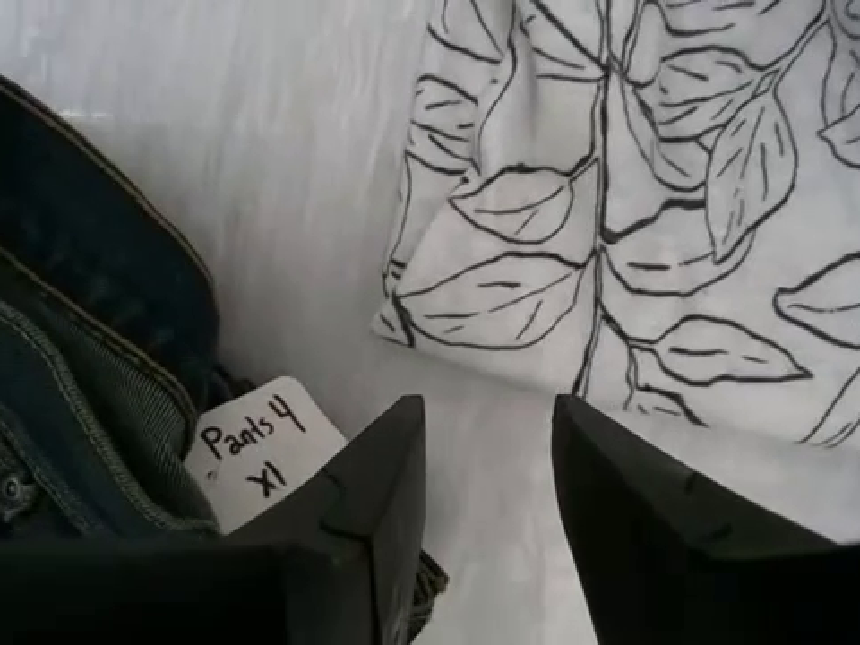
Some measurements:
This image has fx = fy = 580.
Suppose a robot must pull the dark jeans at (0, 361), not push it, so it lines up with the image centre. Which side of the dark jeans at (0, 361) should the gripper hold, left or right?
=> right
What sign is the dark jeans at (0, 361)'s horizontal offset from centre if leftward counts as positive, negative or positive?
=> positive
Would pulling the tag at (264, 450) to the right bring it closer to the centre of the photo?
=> yes
